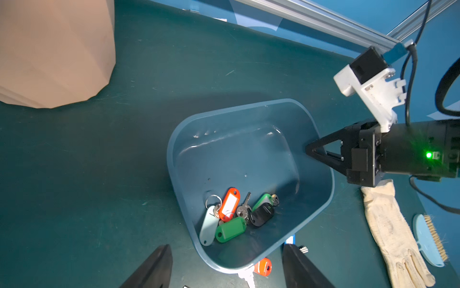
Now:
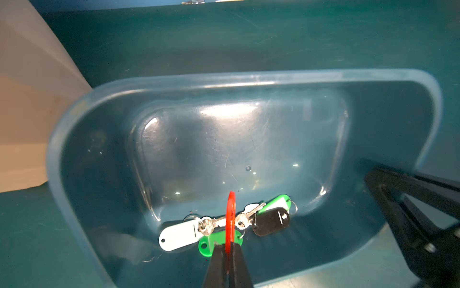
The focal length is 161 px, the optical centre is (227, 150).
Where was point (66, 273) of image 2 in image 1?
[86, 182]
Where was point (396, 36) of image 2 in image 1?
[315, 64]
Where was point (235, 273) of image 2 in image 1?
on the gripper
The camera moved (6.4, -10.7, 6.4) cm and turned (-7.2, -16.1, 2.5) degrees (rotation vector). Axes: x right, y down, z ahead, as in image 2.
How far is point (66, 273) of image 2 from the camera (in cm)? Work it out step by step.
Same point in image 1: (86, 182)
Lens distortion: small, but non-square pixels can throw off triangulation
Estimated depth ≈ 17.0 cm
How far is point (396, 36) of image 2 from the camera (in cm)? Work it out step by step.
Same point in image 1: (315, 64)
Lens distortion: small, but non-square pixels can throw off triangulation
Estimated depth ≈ 25.7 cm
